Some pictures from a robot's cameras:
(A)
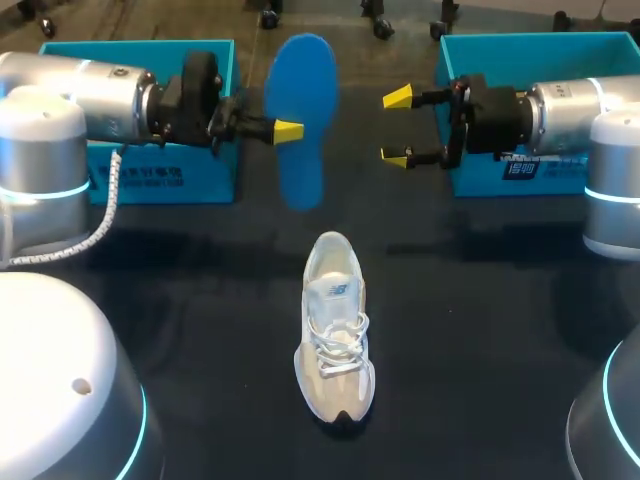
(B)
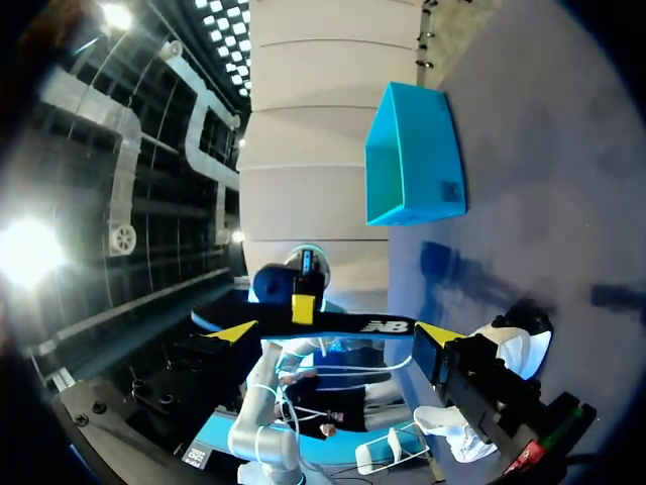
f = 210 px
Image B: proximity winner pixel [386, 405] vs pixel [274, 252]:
Pixel [386, 405].
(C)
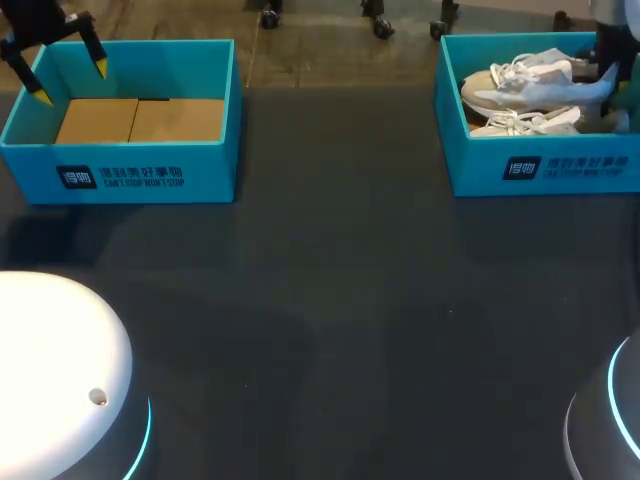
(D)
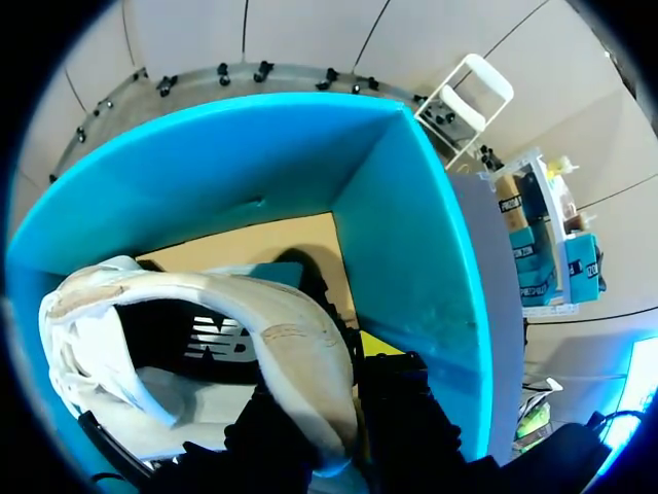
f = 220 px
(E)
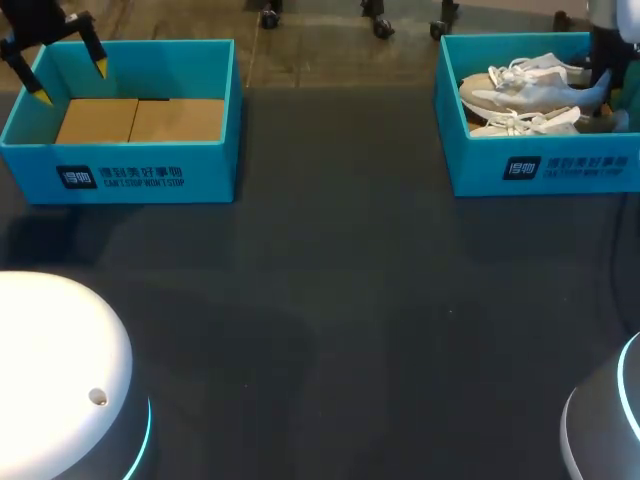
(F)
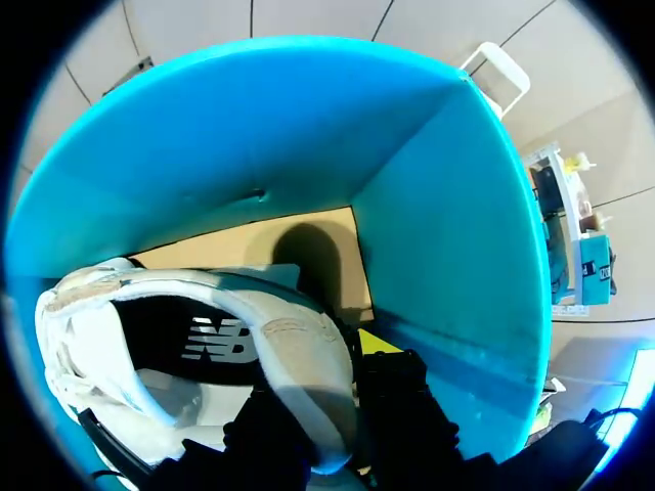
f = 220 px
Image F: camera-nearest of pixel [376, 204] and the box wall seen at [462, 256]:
The box wall seen at [462, 256].
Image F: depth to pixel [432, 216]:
8 centimeters.
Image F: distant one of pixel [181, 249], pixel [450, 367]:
Pixel [181, 249].
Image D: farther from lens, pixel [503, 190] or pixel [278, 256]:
Pixel [503, 190].
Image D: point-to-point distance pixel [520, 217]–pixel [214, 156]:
121 centimeters.
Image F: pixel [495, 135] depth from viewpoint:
4 centimeters.
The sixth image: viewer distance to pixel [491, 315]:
6 centimeters.
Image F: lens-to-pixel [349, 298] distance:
16 centimeters.
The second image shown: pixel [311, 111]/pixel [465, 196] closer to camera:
Pixel [465, 196].
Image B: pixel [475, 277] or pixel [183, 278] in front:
Pixel [475, 277].
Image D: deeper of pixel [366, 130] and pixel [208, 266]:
Pixel [208, 266].
